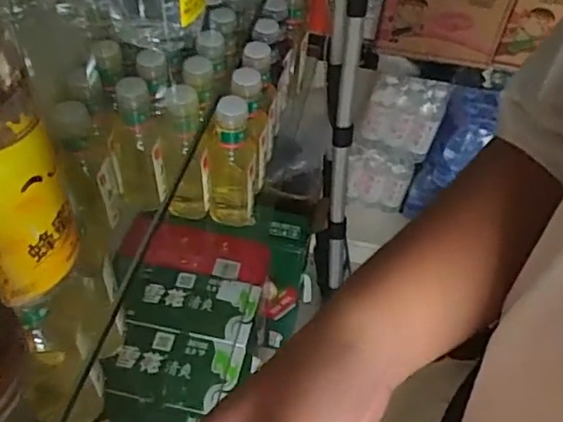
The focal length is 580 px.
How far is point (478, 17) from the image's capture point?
1.088 metres

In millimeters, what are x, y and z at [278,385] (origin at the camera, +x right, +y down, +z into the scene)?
(-1, 73, 243)

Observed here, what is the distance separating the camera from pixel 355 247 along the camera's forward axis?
1.649m

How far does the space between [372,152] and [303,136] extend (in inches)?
19.20

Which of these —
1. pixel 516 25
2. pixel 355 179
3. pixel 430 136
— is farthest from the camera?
pixel 355 179

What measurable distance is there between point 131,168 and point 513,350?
25.17 inches

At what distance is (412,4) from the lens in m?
1.081

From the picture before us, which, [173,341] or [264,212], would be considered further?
[264,212]

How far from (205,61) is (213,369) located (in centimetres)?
48.3

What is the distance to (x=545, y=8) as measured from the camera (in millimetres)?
1047

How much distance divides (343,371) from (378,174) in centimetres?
141.7

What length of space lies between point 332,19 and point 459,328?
1030 mm

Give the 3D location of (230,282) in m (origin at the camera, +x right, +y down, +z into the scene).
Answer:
(-0.091, 0.128, 1.033)

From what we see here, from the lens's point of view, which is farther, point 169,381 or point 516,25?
point 516,25

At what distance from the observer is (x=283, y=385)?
0.796 ft

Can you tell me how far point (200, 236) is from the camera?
1.049 meters

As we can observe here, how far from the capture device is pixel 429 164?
1600 mm

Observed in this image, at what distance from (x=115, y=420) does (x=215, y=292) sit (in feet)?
0.879

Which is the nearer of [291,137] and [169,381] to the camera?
[169,381]

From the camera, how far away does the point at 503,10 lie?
42.04 inches

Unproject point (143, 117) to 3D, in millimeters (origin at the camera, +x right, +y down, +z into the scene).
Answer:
(-177, -120, 740)

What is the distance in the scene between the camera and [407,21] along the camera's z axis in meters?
1.116

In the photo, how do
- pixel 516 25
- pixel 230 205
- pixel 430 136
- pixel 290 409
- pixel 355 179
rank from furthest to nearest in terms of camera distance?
1. pixel 355 179
2. pixel 430 136
3. pixel 516 25
4. pixel 230 205
5. pixel 290 409
